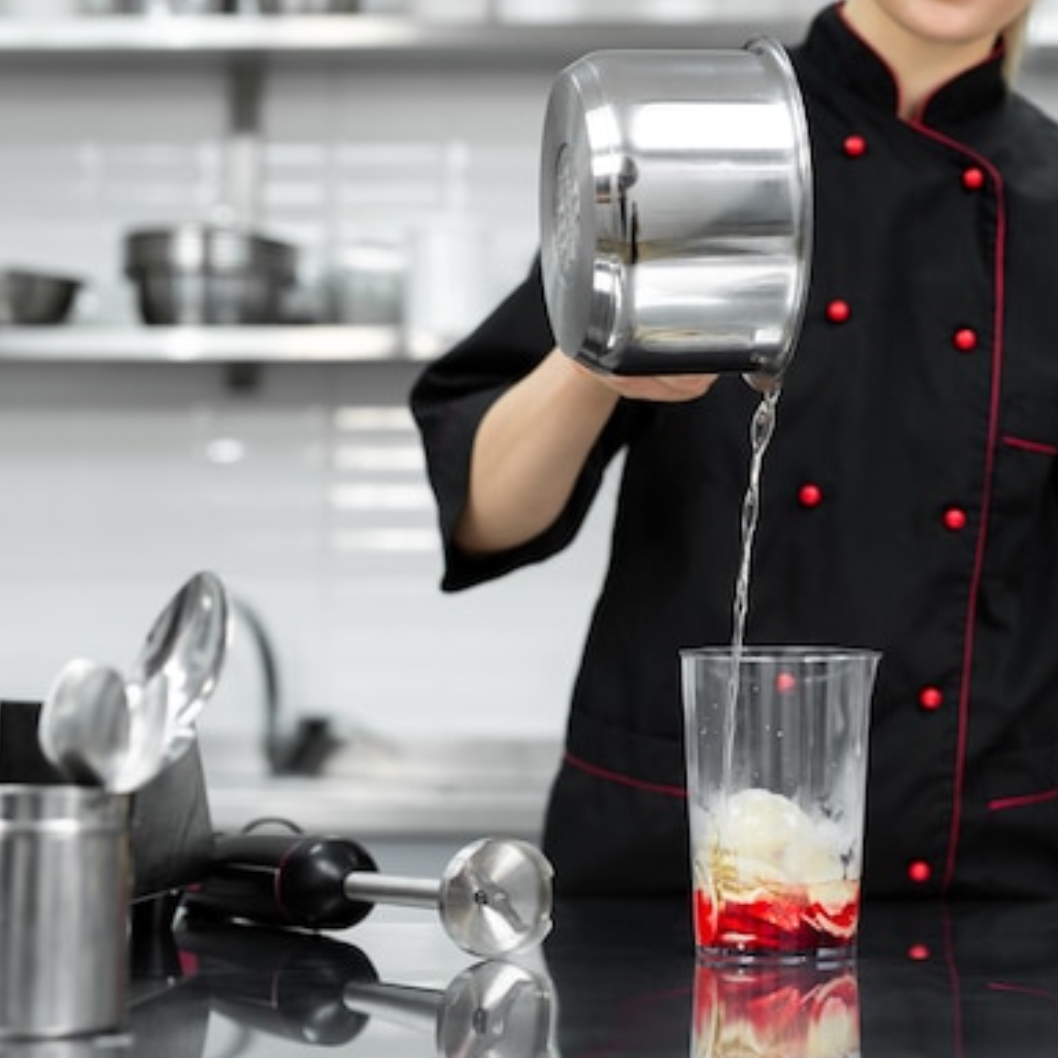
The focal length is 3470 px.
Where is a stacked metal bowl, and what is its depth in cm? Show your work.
Position in the image: (207, 276)
Edges: (125, 267), (295, 281)
Size in the image = √((295 − 125)² + (281 − 267)²) = 171 px
Real size ≈ 19.4 cm
Depth = focal length × real size ÷ size in the image = 3470 × 19.4 ÷ 171 = 393.7 cm
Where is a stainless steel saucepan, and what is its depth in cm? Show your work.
Position in the image: (677, 210)
Edges: (677, 53), (677, 372)
Size in the image = 372 − 53 = 319 px
Real size ≈ 14.9 cm
Depth = focal length × real size ÷ size in the image = 3470 × 14.9 ÷ 319 = 162.1 cm
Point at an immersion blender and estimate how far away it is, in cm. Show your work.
Position in the image: (353, 886)
Edges: (190, 888), (550, 899)
Size in the image = √((550 − 190)² + (899 − 888)²) = 360 px
Real size ≈ 18.3 cm
Depth = focal length × real size ÷ size in the image = 3470 × 18.3 ÷ 360 = 176.4 cm
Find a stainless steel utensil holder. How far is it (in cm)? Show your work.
Position in the image: (34, 913)
Edges: (23, 1037), (45, 787)
Size in the image = √((45 − 23)² + (1037 − 787)²) = 251 px
Real size ≈ 10.2 cm
Depth = focal length × real size ÷ size in the image = 3470 × 10.2 ÷ 251 = 141.0 cm
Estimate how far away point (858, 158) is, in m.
2.359
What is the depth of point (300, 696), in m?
4.234
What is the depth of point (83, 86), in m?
4.295
